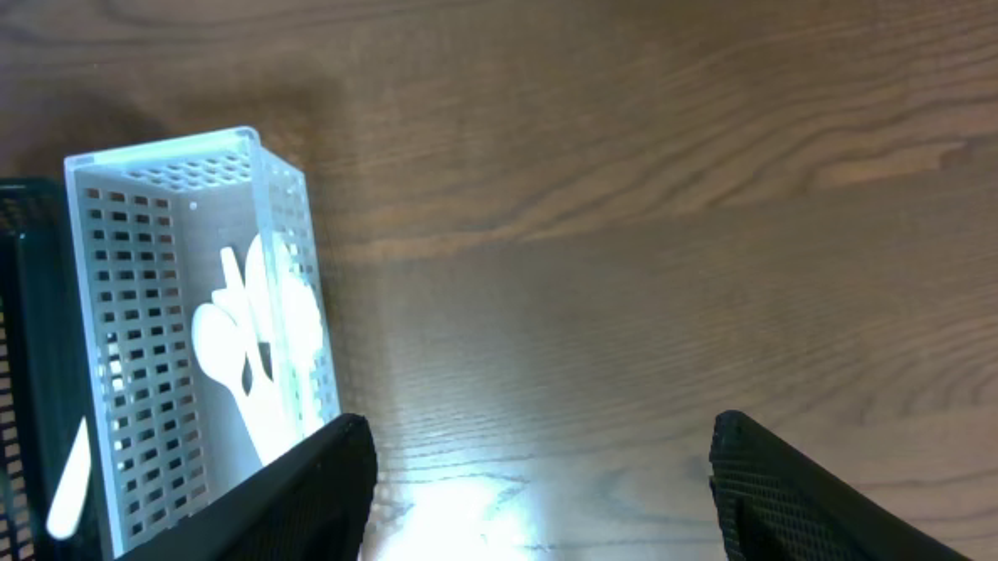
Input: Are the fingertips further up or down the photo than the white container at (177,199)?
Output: The fingertips are further down in the photo.
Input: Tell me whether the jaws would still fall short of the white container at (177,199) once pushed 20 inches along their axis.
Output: No
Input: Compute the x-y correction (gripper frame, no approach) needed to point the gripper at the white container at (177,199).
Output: It's 10.8 inches left and 2.4 inches down in the gripper's frame.
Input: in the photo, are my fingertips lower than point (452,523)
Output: No.
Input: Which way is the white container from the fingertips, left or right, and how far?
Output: For the white container: 10.8 inches left.
